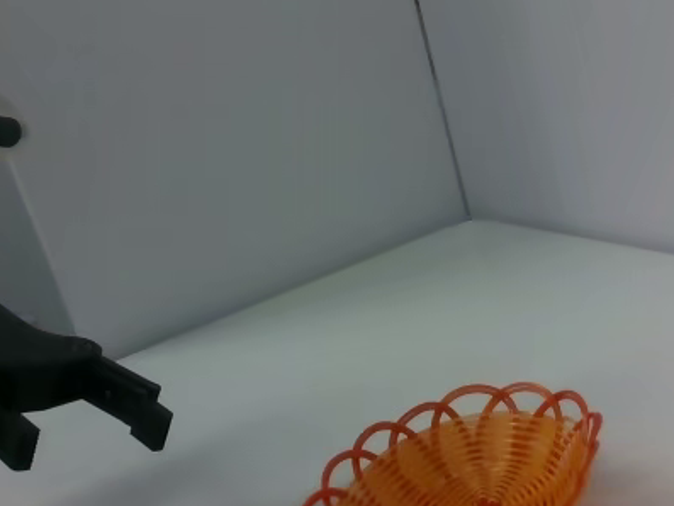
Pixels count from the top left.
The estimated depth of the surface at (94,313) from the camera is 90.2 centimetres.
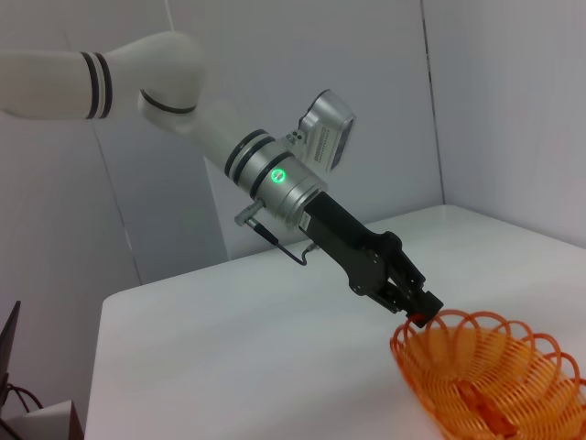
The estimated depth of the surface at (94,207) from the camera is 122.5 centimetres.
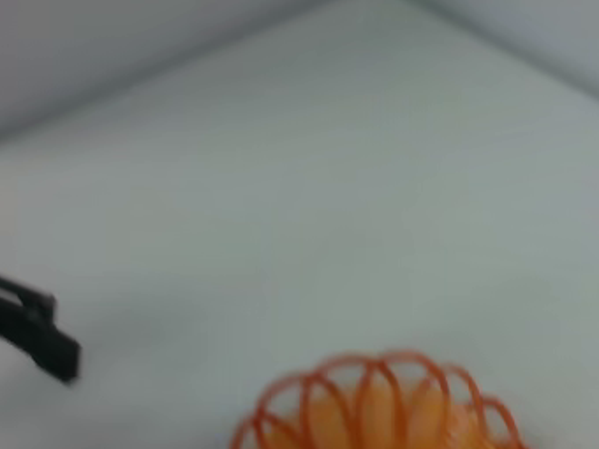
The estimated depth of the surface at (506,395) from the camera is 49.5 centimetres.
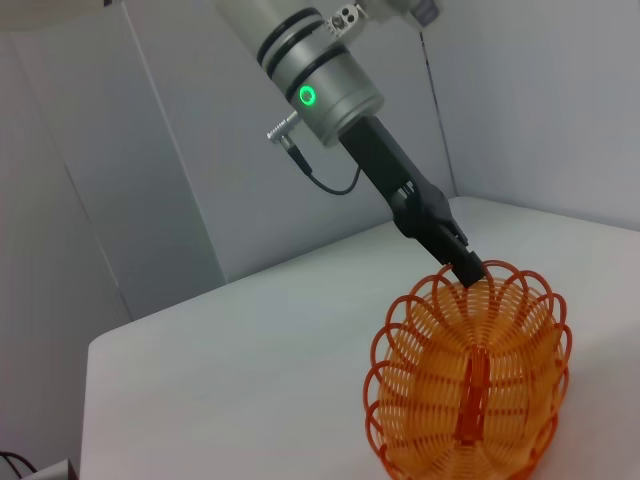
The estimated depth of the surface at (598,68) from the camera is 61.8 centimetres.
